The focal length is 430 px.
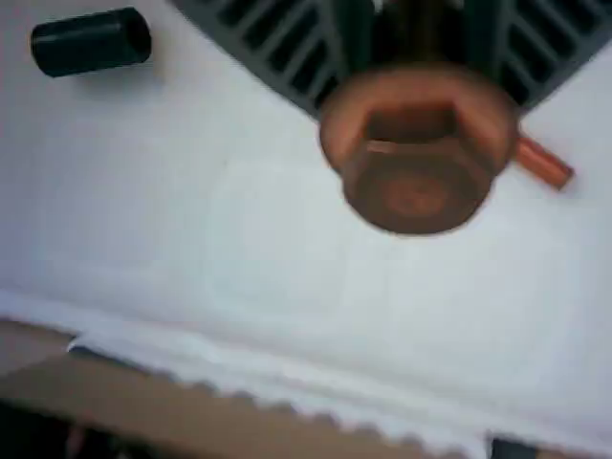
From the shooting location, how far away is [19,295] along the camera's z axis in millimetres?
252

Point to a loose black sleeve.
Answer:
(92, 41)

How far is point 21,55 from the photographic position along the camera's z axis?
257 millimetres

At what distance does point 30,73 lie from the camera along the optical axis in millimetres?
258

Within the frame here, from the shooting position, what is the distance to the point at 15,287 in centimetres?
25.2

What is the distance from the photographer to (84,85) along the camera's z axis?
26.4cm
